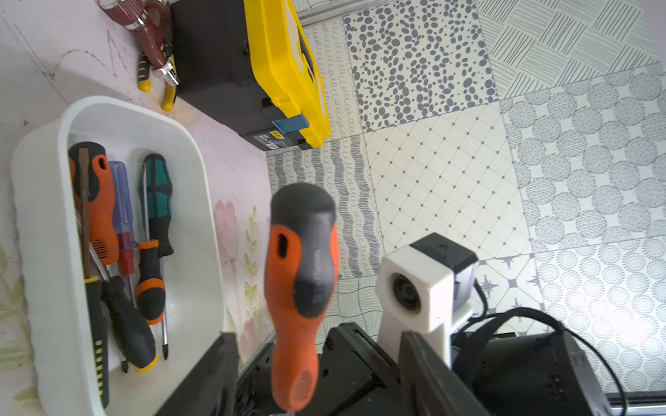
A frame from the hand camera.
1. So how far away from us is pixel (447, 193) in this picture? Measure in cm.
74.4 cm.
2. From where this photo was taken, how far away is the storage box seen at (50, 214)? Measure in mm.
179 mm.
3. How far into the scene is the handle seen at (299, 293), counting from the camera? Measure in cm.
9.2 cm.
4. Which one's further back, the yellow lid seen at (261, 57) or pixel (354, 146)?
Pixel (354, 146).
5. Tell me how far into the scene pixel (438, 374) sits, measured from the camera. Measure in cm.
8.0 cm.
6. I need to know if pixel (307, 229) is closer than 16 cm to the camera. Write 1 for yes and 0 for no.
1
